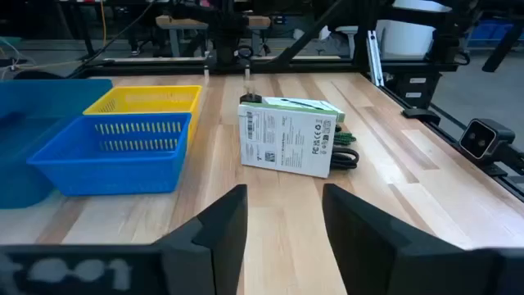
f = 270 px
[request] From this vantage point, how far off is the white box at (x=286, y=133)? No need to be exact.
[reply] Around 32 centimetres.
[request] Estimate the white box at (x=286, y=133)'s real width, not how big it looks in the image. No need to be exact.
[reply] Around 12 centimetres.
